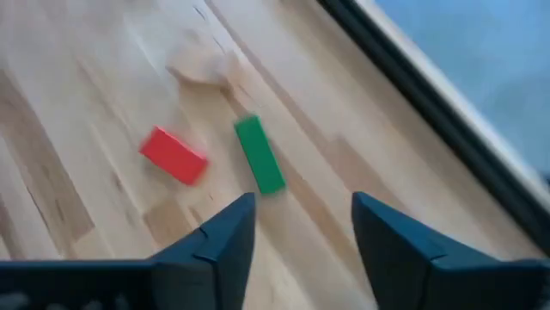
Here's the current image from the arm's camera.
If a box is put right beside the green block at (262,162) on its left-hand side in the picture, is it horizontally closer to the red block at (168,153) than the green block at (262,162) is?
yes

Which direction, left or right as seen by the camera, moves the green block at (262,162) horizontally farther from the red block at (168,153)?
right

